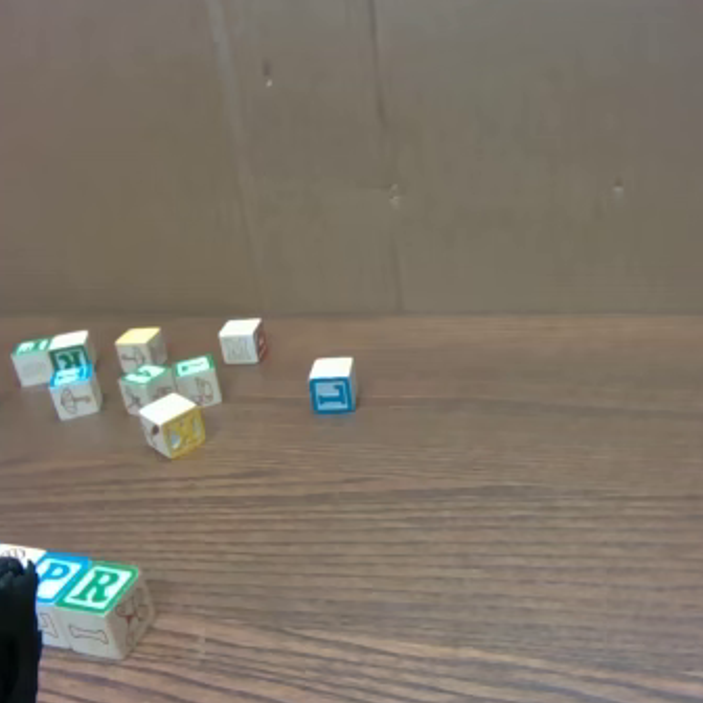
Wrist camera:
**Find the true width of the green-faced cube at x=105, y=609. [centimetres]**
4.5 centimetres.

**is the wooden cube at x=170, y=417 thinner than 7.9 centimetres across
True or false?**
True.

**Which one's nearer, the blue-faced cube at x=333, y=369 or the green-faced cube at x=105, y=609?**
The green-faced cube.

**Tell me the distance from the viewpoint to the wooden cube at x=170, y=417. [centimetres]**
45.8 centimetres.

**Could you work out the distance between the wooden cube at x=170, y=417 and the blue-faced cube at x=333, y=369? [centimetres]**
11.7 centimetres.

